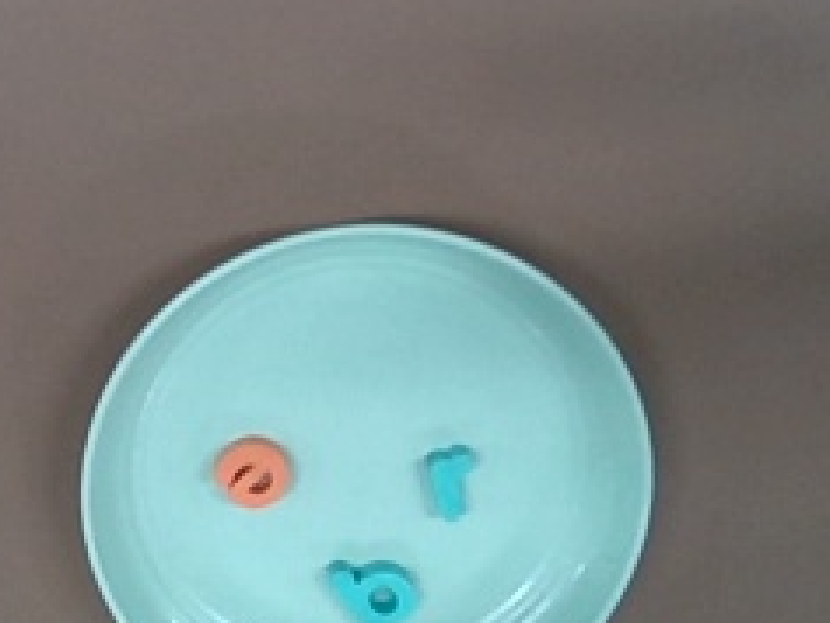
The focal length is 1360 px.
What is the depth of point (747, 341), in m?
0.480
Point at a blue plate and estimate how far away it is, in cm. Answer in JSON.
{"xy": [457, 526], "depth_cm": 49.2}
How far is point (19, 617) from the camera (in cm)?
50.7
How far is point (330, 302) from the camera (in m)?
0.470
